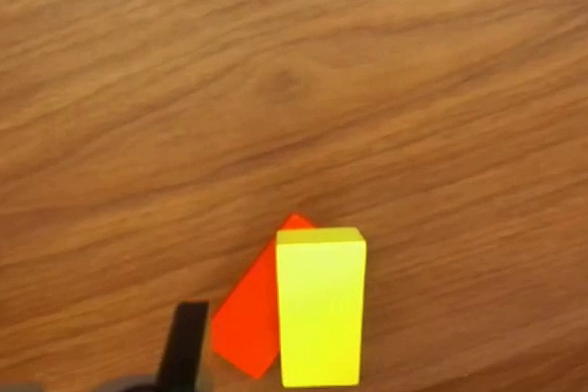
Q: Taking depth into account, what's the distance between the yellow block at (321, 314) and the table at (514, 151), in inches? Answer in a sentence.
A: Measured in 3D, the distance from the yellow block at (321, 314) to the table at (514, 151) is 4.0 in.
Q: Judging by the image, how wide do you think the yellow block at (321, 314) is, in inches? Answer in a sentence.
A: From the image, the width of the yellow block at (321, 314) is estimated at 1.1 in.
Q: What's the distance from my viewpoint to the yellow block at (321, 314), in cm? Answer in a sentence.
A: The yellow block at (321, 314) has a depth from the camera of 25.2 cm.
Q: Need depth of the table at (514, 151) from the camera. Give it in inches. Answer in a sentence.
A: The table at (514, 151) lies at roughly 11.1 in from the camera.
